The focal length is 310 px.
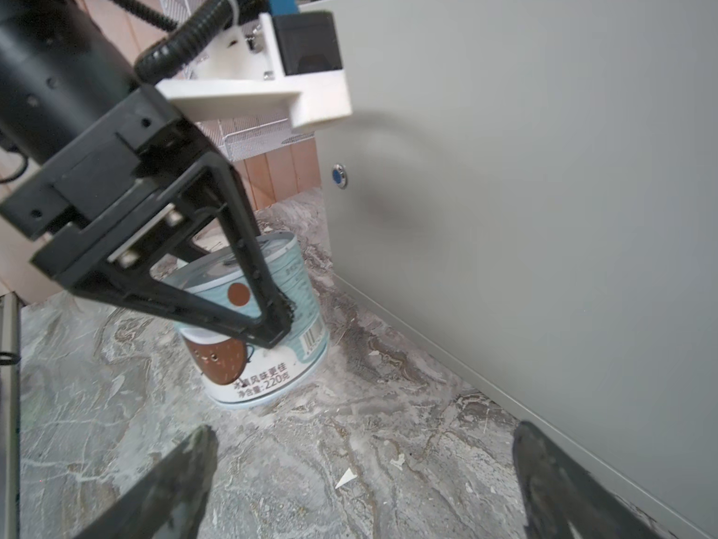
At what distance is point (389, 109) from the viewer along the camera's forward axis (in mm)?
269

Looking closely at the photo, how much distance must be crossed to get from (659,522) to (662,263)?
19.9 centimetres

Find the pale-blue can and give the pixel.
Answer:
(269, 371)

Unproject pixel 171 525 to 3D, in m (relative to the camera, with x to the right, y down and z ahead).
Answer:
(-0.044, 0.057, 0.076)

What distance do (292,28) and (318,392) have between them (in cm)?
30.8

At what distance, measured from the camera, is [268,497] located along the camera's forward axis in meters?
0.27

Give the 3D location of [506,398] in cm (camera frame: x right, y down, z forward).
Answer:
(14.3, 11.7, 30.6)

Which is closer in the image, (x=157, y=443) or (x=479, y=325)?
(x=479, y=325)

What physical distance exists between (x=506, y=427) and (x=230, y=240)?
0.991 ft

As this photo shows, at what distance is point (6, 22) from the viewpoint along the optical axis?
0.10m

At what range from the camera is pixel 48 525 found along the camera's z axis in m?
0.27

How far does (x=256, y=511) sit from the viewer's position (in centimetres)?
26.5

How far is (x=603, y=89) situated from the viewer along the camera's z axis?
0.16m

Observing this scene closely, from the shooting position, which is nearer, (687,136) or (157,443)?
(687,136)

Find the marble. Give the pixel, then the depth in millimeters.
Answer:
(129,425), 334 millimeters

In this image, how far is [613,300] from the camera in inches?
7.73

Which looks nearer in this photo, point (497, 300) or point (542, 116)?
point (542, 116)

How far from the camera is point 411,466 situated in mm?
282

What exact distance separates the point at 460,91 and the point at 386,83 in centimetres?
7.2
